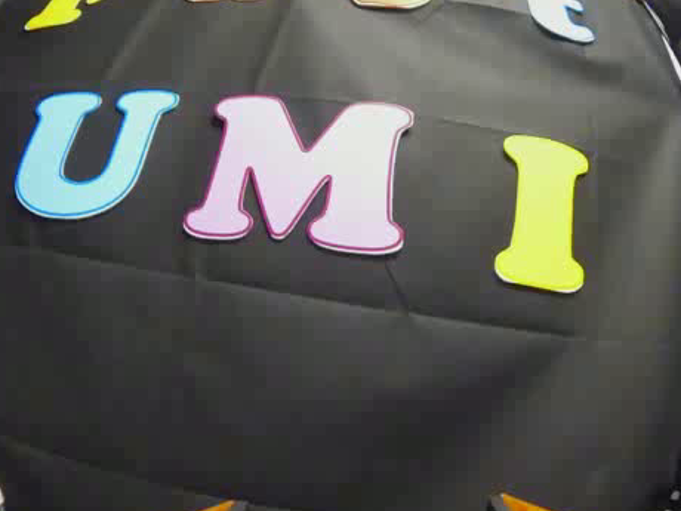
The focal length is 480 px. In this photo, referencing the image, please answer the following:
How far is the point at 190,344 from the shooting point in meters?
0.749

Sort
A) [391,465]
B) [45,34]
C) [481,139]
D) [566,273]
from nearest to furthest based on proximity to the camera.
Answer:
[391,465]
[566,273]
[481,139]
[45,34]

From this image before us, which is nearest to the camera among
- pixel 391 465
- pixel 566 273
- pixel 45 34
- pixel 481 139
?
pixel 391 465

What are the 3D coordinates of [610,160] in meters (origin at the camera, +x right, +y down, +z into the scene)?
(0.544, -0.236, 0.868)

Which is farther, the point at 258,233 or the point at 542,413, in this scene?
the point at 258,233

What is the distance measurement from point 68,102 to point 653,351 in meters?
1.362

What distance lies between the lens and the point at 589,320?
0.738 meters

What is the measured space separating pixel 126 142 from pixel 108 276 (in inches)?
13.06

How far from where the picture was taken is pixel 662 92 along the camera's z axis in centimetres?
94.5

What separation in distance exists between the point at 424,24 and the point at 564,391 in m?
0.969

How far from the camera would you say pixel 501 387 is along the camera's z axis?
698 mm

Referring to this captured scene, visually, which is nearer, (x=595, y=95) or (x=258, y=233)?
(x=258, y=233)

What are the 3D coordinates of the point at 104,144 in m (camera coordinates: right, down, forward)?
(-0.500, -0.278, 0.921)

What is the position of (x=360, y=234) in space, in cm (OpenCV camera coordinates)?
(3.3, -4.1, 81.3)

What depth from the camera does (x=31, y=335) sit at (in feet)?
2.478

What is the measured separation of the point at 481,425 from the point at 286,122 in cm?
71.9

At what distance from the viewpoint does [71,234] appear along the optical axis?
836 mm

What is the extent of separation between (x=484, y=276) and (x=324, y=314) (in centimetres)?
27.2

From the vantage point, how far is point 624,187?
2.755 feet

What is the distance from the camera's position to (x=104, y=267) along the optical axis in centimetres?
80.7

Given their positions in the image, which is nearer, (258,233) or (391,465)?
(391,465)

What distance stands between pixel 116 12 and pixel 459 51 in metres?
0.944

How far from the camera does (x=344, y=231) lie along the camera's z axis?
0.816 meters
